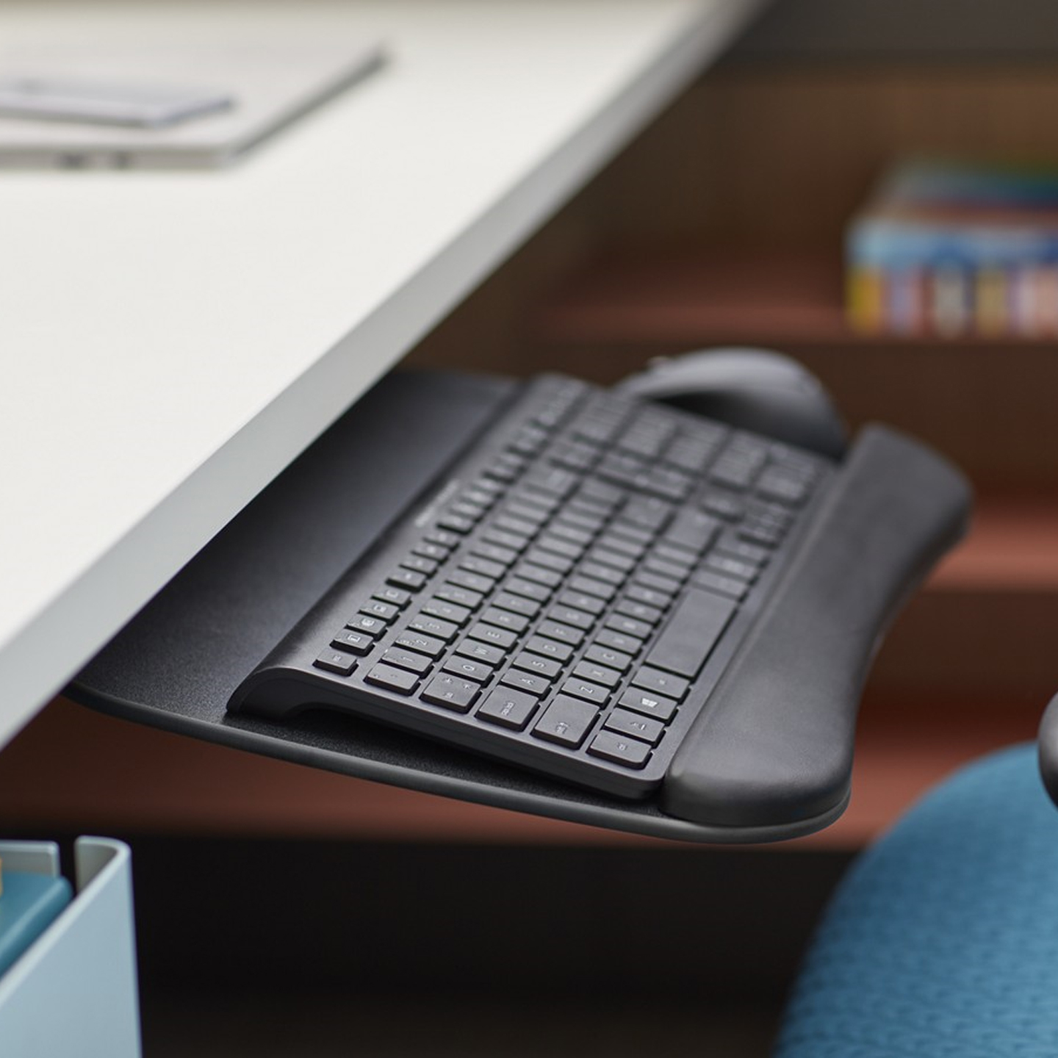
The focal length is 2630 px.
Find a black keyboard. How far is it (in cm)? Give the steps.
Location: (559, 587)
Opposite edges: (228, 706), (829, 464)
Span in the image = sqrt((829 - 228)**2 + (706 - 464)**2) = 648 px
Physical span ~ 25.7 cm
Depth = focal length * physical span / span in the image = 2630 * 25.7 / 648 = 104.3 cm
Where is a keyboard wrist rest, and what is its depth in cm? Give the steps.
Location: (818, 642)
Opposite edges: (719, 823), (926, 449)
Span in the image = sqrt((926 - 719)**2 + (823 - 449)**2) = 427 px
Physical span ~ 17.0 cm
Depth = focal length * physical span / span in the image = 2630 * 17.0 / 427 = 104.7 cm
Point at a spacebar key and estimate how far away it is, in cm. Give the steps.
Location: (691, 632)
Opposite edges: (665, 668), (719, 596)
Span in the image = sqrt((719 - 665)**2 + (668 - 596)**2) = 90 px
Physical span ~ 3.6 cm
Depth = focal length * physical span / span in the image = 2630 * 3.6 / 90 = 105.2 cm
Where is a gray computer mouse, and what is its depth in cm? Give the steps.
Location: (747, 394)
Opposite edges: (630, 375), (842, 422)
Span in the image = sqrt((842 - 630)**2 + (422 - 375)**2) = 217 px
Physical span ~ 10.9 cm
Depth = focal length * physical span / span in the image = 2630 * 10.9 / 217 = 132.1 cm
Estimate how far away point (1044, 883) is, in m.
1.203
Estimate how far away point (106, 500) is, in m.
0.875
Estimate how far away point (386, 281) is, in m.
1.095
